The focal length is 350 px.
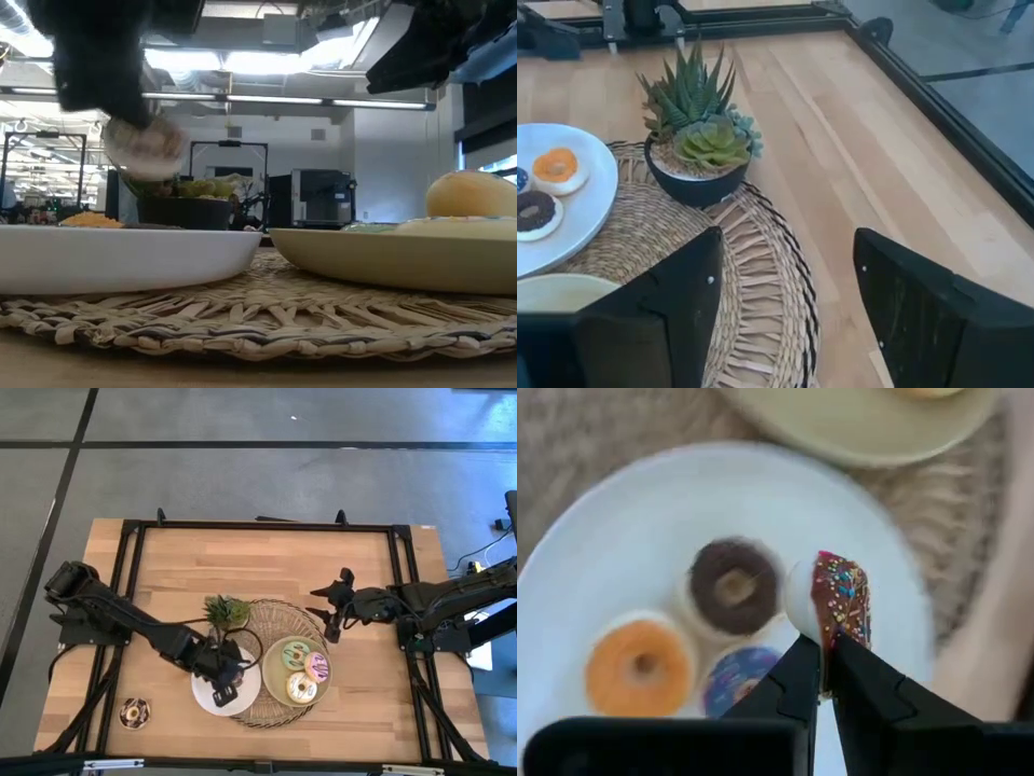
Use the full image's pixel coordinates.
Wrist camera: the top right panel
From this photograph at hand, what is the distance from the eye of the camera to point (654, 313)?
0.060 m

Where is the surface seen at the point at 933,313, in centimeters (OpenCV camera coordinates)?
(3.0, 2.3, 6.8)

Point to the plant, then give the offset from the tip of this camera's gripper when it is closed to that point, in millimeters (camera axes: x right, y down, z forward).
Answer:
(694,119), offset (-80, -88, 211)

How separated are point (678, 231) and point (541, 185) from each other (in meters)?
0.141

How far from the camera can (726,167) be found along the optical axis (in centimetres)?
30.7

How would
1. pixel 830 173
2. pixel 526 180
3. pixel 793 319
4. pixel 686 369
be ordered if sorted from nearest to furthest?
1. pixel 686 369
2. pixel 793 319
3. pixel 526 180
4. pixel 830 173

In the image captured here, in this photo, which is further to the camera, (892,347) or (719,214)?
(719,214)

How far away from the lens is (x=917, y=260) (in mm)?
85

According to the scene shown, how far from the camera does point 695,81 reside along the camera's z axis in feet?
1.036

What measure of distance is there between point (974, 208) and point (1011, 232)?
43mm

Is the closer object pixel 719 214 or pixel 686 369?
pixel 686 369

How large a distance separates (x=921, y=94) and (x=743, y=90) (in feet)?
0.847

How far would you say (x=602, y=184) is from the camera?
35.1 cm

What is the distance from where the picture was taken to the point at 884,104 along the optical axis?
518mm

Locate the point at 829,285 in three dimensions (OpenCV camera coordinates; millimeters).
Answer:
(48, 84, 323)

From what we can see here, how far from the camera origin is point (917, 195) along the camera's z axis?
406 millimetres

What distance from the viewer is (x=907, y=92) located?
537 mm

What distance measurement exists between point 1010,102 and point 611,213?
2.374m
